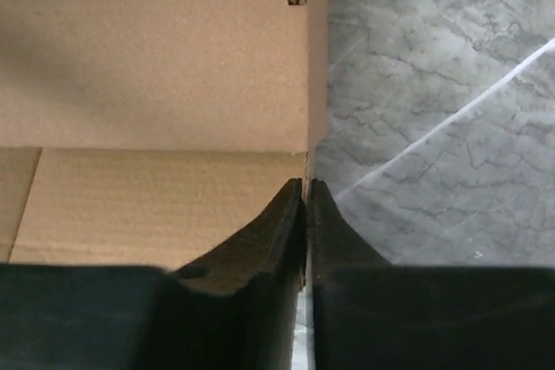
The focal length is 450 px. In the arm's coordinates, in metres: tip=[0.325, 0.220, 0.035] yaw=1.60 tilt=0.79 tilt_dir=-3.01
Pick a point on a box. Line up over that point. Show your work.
Box: at (137, 6)
Where the gripper would land: (313, 178)
Offset right in the picture: about -0.035 m
Offset up in the picture: about 0.054 m
Picture right, in the arm's axes = (cos(yaw), sin(yaw)) = (cos(1.60), sin(1.60)) = (-0.029, 1.000)
Picture up, in the arm's axes = (-sin(yaw), cos(yaw)) = (-1.000, -0.029)
Move = offset right * picture right + offset up * picture up = -0.035 * (-0.029, 1.000) + 0.054 * (-1.000, -0.029) = (-0.053, -0.037) m
Goal = tip + move = (0.325, 0.220) + (-0.053, -0.037) = (0.272, 0.183) m
Distance to move = sqrt((-0.053)^2 + (-0.037)^2) = 0.065 m
Lined up before the move (within 0.02 m)? 0.065 >= 0.02, so no
